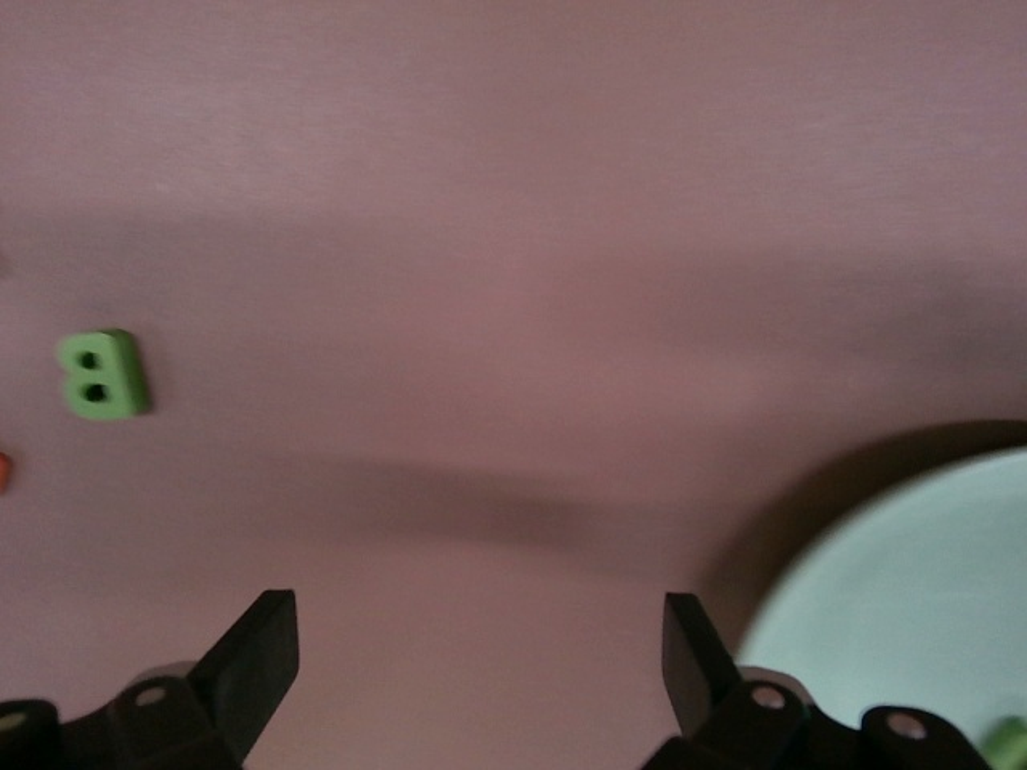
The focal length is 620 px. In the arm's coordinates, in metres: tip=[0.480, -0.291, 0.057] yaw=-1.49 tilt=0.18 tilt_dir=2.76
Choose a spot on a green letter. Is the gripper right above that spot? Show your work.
Green letter: pixel (105, 385)
Spot straight below the gripper: (504, 515)
Error right in the image ≈ -0.139 m
Error up in the image ≈ 0.052 m
Image right, in the arm's axes = (cos(yaw), sin(yaw)) = (cos(-1.49), sin(-1.49)) = (0.081, -0.997)
Image up, in the arm's axes = (-sin(yaw), cos(yaw)) = (0.997, 0.081)
Move = error right · image right + error up · image up = -0.139 · (0.081, -0.997) + 0.052 · (0.997, 0.081) = (0.041, 0.143) m
Target = tip + move = (0.480, -0.291) + (0.041, 0.143) = (0.521, -0.148) m
Length of the move = √(0.041² + 0.143²) = 0.149 m
Lined up (within 0.02 m)? 0.149 ≥ 0.02, so no
